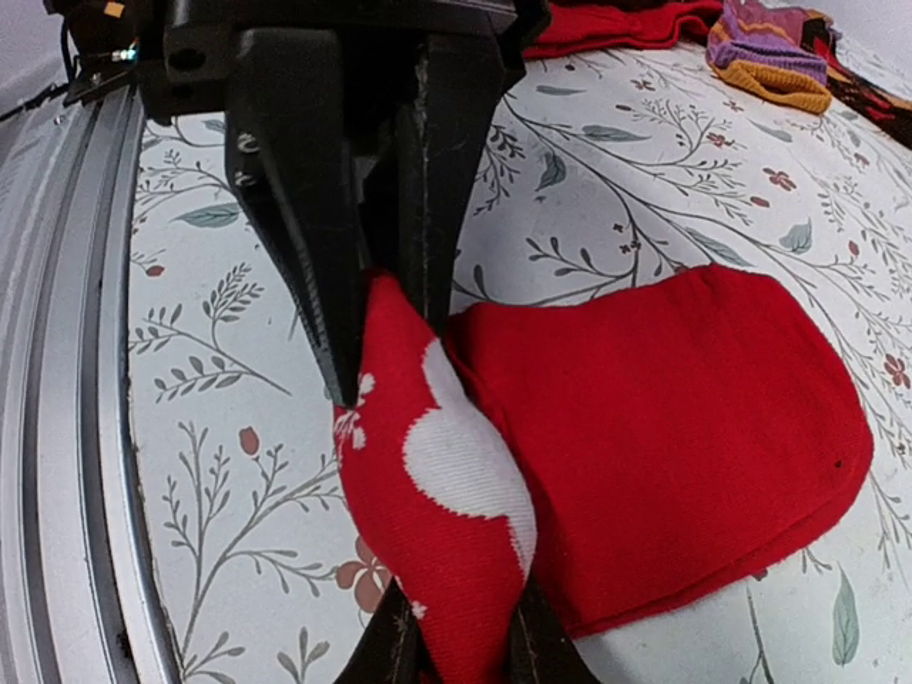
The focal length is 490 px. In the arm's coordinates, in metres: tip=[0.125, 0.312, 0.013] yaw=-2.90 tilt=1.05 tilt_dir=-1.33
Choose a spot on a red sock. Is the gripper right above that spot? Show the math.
Red sock: pixel (679, 416)
Spot straight below the gripper: (464, 587)
Offset right in the picture ≈ 0.054 m
Offset up in the picture ≈ 0.037 m
Picture right, in the arm's axes = (cos(yaw), sin(yaw)) = (cos(-2.90), sin(-2.90)) = (-0.971, -0.239)
Picture up, in the arm's axes = (-sin(yaw), cos(yaw)) = (0.239, -0.971)
Move = offset right × picture right + offset up × picture up = 0.054 × (-0.971, -0.239) + 0.037 × (0.239, -0.971) = (-0.044, -0.049) m
New position = tip + move = (0.125, 0.312) + (-0.044, -0.049) = (0.081, 0.263) m
Length of the move = √((-0.044)² + (-0.049)²) = 0.066 m
Lined up (within 0.02 m)? 0.066 ≥ 0.02, so no
